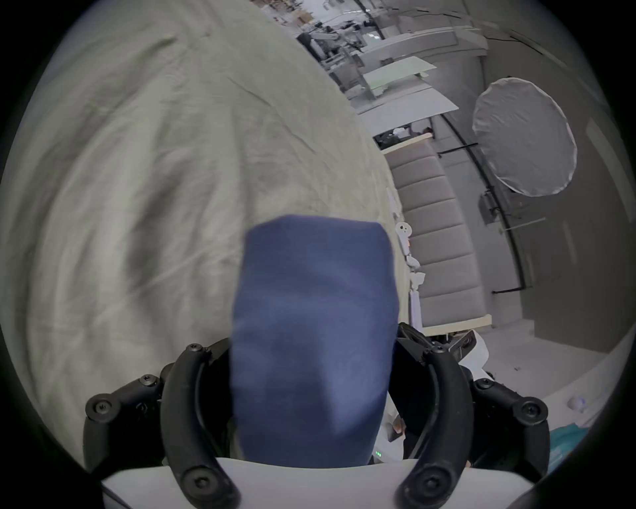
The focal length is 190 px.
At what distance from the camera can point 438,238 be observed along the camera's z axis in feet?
2.773

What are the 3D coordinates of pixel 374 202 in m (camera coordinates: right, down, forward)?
(0.148, -0.137, 0.468)

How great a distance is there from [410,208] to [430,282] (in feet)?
1.373

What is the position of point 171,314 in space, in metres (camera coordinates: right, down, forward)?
(-0.070, 0.028, 0.069)

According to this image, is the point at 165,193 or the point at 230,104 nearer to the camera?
the point at 165,193

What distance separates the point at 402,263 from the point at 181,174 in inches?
26.73

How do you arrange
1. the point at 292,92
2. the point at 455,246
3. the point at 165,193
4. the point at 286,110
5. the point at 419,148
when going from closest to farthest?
the point at 165,193, the point at 286,110, the point at 292,92, the point at 455,246, the point at 419,148

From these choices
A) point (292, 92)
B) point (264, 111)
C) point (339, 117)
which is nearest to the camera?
point (264, 111)

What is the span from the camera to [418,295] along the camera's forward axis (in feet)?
2.767

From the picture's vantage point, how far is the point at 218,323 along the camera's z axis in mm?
90

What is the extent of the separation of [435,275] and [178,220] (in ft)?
3.279

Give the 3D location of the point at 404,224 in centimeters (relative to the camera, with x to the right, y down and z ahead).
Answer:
(34.6, -12.3, 70.2)

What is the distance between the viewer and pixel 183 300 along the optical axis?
0.250ft

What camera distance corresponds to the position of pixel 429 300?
2.692 feet

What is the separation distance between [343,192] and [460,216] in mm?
882

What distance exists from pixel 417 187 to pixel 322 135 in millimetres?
902

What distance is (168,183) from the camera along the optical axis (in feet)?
0.246

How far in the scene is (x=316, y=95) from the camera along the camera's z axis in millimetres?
313

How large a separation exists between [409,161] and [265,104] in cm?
113.8

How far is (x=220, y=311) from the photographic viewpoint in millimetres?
93

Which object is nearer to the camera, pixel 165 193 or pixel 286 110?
pixel 165 193

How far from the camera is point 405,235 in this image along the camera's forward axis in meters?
0.695

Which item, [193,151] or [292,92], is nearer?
[193,151]
